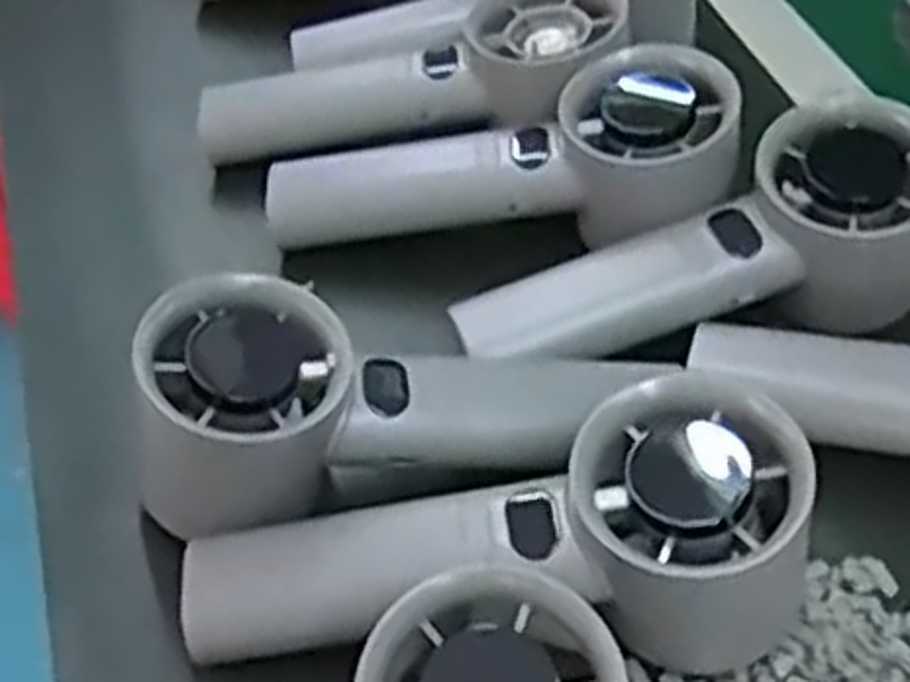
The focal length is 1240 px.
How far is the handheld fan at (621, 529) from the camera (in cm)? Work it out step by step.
Opposite edges: (193, 541), (810, 537)
Actual size ≈ 15.9 cm
Apparent size = √((810 - 193)² + (541 - 537)²) = 617 px
Depth = focal length × actual size / apparent size = 1240 × 15.9 / 617 = 32.0 cm
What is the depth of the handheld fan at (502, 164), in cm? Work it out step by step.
Opposite edges: (274, 240), (740, 85)
Actual size ≈ 16.7 cm
Apparent size = √((740 - 274)² + (240 - 85)²) = 491 px
Depth = focal length × actual size / apparent size = 1240 × 16.7 / 491 = 42.2 cm
